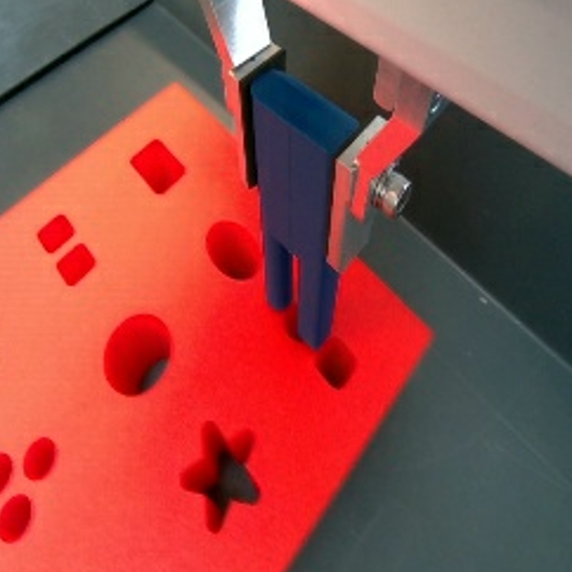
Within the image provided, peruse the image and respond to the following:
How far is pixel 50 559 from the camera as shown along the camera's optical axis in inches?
6.21

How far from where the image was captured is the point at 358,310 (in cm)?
20.5

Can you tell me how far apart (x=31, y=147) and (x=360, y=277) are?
30.0 centimetres

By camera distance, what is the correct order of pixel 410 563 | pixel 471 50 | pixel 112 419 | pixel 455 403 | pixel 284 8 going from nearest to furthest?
pixel 471 50
pixel 112 419
pixel 410 563
pixel 455 403
pixel 284 8

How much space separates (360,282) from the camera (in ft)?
0.70

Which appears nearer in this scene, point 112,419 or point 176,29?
point 112,419

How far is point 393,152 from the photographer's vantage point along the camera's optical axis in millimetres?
103

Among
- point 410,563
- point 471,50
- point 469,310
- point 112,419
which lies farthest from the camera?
point 469,310

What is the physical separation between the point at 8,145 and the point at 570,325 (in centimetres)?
44.9

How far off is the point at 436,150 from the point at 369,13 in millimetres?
194

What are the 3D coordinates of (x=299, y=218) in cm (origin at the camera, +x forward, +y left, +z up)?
(14.1, -0.5, 1.9)

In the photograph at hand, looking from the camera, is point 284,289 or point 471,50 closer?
point 471,50

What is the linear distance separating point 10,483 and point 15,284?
0.279 ft

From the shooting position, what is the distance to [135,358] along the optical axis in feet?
0.72

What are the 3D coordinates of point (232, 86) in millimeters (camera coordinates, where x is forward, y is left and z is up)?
(129, 19, 53)

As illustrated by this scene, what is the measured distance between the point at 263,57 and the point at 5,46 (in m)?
0.34

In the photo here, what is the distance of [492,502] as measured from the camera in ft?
0.70

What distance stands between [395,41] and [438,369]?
0.665ft

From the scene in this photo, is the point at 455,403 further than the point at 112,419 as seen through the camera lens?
Yes

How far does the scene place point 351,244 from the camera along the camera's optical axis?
136 millimetres

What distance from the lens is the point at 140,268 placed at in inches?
8.42

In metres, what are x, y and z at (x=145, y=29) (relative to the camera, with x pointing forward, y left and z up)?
(0.383, 0.149, 0.204)

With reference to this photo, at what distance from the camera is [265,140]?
132mm
